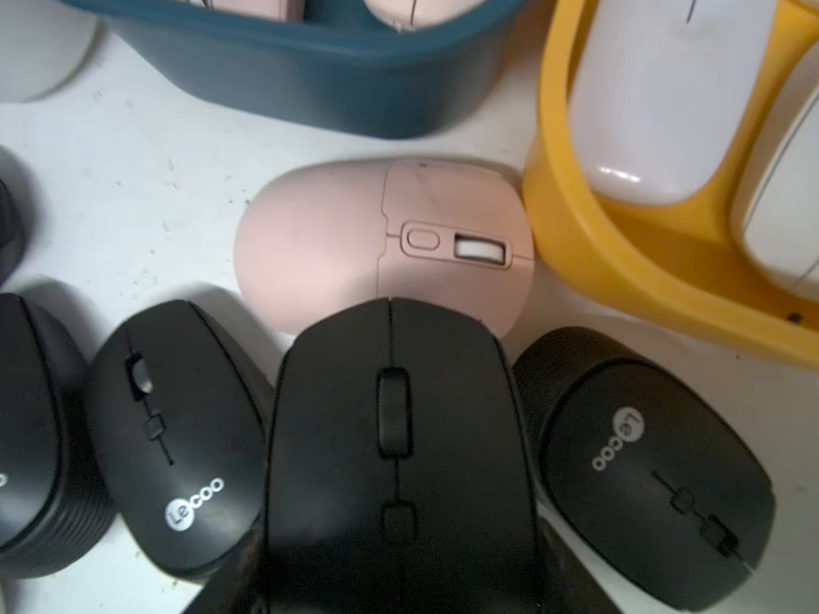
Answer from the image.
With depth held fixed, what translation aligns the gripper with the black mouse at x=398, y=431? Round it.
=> 0.00 m to the left, then 0.03 m up
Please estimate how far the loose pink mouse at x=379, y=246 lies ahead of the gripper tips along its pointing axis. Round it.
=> roughly 0.05 m
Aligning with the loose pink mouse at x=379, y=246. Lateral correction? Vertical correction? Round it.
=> 0.01 m to the left, then 0.05 m up
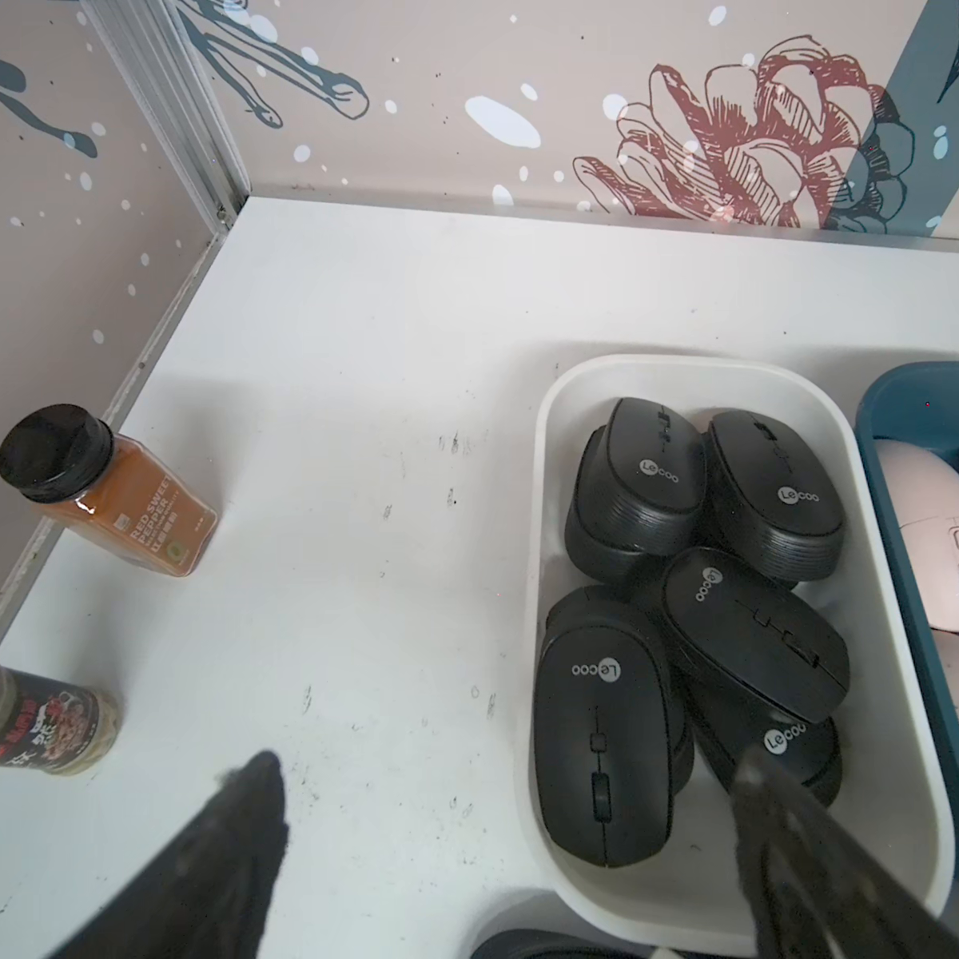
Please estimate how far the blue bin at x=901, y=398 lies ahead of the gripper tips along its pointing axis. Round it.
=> roughly 0.22 m
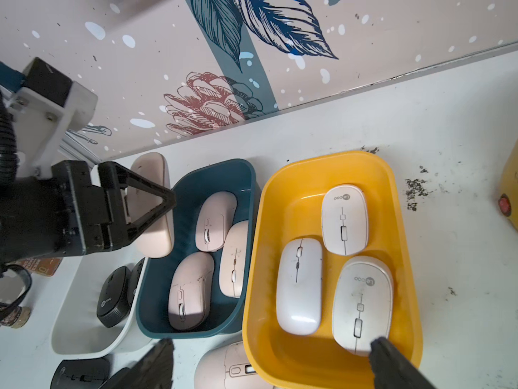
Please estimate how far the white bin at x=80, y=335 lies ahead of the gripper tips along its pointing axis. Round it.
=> roughly 0.19 m
